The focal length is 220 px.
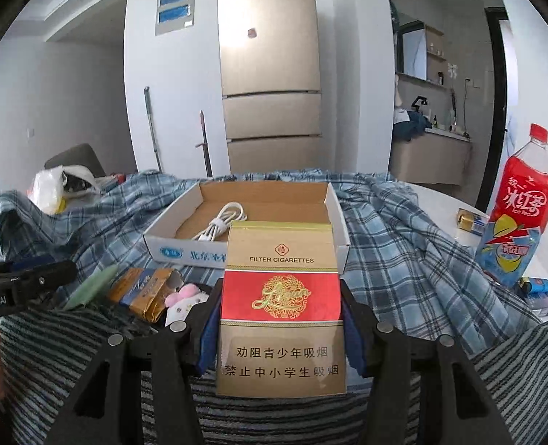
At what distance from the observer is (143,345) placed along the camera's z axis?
0.213ft

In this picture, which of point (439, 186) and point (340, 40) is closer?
point (340, 40)

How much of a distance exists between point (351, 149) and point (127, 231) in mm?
1395

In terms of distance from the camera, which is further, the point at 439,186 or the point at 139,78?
the point at 439,186

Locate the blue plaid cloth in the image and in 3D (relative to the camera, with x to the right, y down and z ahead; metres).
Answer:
(399, 259), at (0.156, 0.046, 0.244)

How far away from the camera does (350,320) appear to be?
0.08 metres

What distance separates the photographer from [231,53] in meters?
0.90

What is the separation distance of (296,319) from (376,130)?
55.63 inches

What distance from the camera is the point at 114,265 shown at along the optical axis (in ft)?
0.67

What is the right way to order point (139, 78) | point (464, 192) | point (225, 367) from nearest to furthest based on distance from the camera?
point (225, 367) < point (139, 78) < point (464, 192)

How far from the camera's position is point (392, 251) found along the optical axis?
0.855 ft

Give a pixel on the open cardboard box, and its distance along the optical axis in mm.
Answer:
(273,203), 393 mm

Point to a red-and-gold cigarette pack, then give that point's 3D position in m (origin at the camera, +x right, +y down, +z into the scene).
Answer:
[282,303], at (0.004, 0.036, 0.095)

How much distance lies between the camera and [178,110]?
1461mm

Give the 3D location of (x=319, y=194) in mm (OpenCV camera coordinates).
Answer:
(78, -48, 379)

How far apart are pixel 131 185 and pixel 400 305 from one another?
0.56m

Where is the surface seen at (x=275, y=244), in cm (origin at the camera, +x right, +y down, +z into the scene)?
(0.1, 1.1, 11.2)

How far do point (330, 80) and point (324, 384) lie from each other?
5.974 feet

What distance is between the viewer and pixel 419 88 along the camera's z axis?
137.1 centimetres

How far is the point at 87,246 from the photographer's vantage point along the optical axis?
27.1cm
